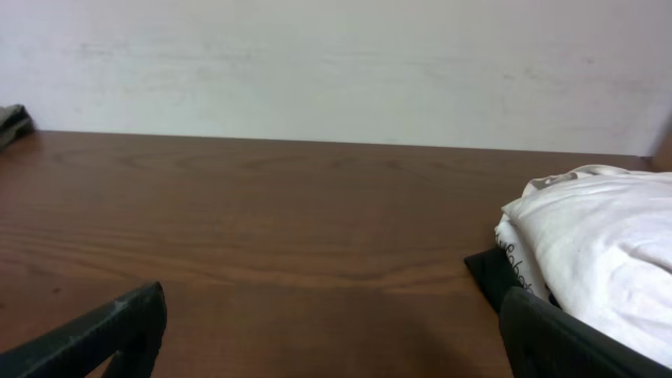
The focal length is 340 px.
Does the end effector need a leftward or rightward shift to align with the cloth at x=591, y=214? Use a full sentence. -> To line up with the cloth at x=591, y=214, the gripper must shift right.
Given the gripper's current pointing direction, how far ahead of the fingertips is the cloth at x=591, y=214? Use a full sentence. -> The forward offset of the cloth at x=591, y=214 from the gripper's fingertips along the approach axis is 14.1 cm.
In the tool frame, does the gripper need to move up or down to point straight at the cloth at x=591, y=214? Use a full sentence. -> In the gripper's frame, pointing straight at the cloth at x=591, y=214 requires the gripper to move down.
